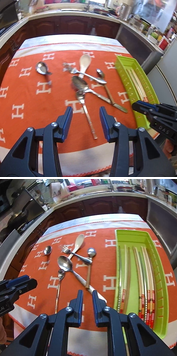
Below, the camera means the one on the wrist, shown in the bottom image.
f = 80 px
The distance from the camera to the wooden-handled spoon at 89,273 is 228 mm.
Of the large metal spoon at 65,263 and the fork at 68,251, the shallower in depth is the large metal spoon.
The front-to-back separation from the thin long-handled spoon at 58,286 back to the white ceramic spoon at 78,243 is 72 mm.
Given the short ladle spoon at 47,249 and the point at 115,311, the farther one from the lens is the short ladle spoon at 47,249.
